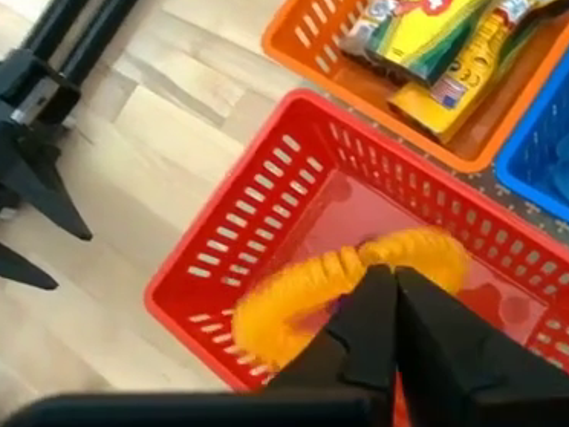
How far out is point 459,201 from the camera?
186mm

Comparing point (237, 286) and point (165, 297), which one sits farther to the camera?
point (237, 286)

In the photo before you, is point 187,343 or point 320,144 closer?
point 187,343

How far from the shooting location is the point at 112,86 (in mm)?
515

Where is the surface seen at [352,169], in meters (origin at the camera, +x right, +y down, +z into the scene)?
(0.034, -0.022, 0.247)

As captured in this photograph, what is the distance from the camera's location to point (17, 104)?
320 mm

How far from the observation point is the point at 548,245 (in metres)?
0.17

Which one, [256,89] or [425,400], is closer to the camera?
[425,400]

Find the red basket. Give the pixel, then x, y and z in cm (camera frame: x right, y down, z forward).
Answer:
[236, 262], at (-2.2, 2.3, 24.0)

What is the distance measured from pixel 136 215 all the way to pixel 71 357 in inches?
5.43

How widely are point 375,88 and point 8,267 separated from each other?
23.3 cm

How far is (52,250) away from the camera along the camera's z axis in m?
0.50

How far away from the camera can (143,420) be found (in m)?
0.04

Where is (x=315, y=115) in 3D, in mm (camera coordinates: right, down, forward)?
(14, -42, 214)

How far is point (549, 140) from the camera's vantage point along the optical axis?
0.20 meters

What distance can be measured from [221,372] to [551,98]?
6.41 inches

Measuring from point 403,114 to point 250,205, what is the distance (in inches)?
3.31

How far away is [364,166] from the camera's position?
0.23 m
